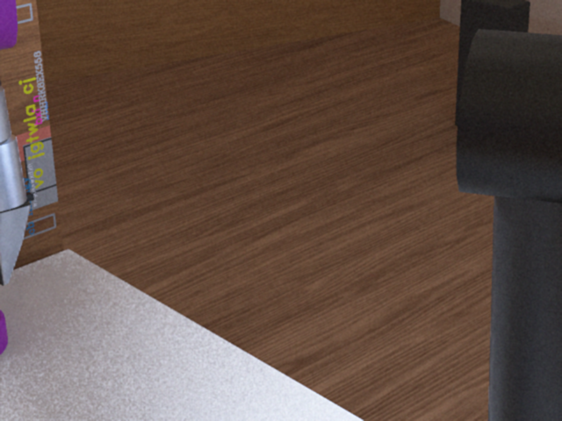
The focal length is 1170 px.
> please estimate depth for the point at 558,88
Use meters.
About 0.60 m.
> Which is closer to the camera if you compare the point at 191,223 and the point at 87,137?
Pretty sure it's the point at 191,223.
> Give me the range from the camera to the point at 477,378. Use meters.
It's 2.45 m away.
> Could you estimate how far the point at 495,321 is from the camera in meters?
That's 0.73 m.
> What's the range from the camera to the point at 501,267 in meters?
It's roughly 0.70 m from the lens.
